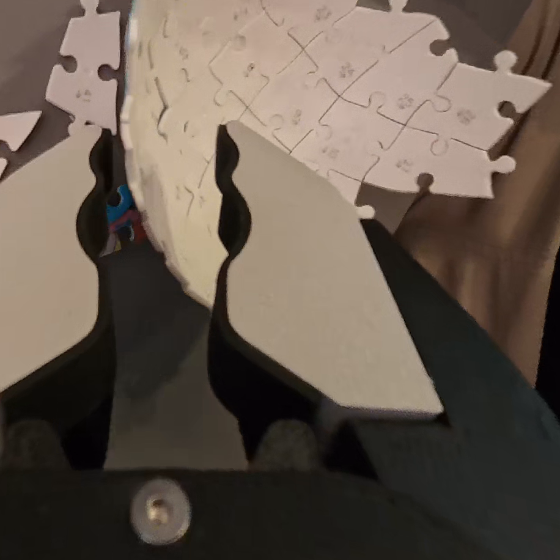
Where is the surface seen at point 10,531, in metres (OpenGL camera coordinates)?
(-0.026, -0.024, -0.049)

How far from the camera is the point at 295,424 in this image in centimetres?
6.7

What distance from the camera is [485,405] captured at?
0.075m

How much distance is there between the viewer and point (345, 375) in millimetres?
74

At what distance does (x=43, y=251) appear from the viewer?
79mm

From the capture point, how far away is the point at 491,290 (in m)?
0.335

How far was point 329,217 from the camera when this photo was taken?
97 millimetres

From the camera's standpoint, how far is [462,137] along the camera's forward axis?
18.4 centimetres

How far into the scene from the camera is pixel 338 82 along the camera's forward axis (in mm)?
179

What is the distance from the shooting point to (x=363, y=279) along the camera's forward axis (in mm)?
87
